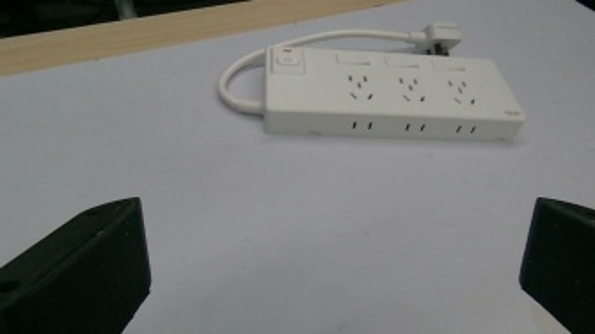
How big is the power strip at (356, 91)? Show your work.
Actual size ≈ 20.9 cm
Opposite edges: (267, 89), (514, 96)
Apparent size = √((514 − 267)² + (96 − 89)²) = 247 px
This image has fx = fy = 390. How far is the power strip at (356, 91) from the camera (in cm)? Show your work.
Depth = focal length × actual size / apparent size = 390 × 20.9 / 247 = 33.0 cm
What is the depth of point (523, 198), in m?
0.291
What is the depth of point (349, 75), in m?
0.325
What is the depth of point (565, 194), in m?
0.299
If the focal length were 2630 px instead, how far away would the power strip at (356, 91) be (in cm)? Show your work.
Depth = focal length × actual size / apparent size = 2630 × 20.9 / 247 = 222.5 cm
